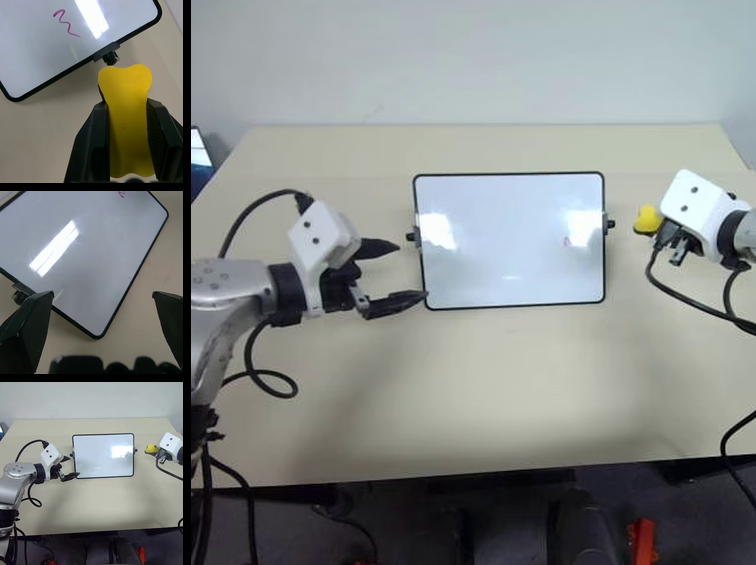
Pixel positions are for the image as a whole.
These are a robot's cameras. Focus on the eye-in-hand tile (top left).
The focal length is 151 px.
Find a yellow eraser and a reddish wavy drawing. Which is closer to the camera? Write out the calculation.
Yellow eraser: pixel (124, 106), depth ≈ 8.9 cm
Reddish wavy drawing: pixel (69, 25), depth ≈ 15.9 cm
Compare the depths: 8.9 < 15.9
Closer to the camera: yellow eraser
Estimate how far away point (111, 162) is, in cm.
8.6
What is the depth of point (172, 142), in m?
0.061
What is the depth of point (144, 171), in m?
0.087
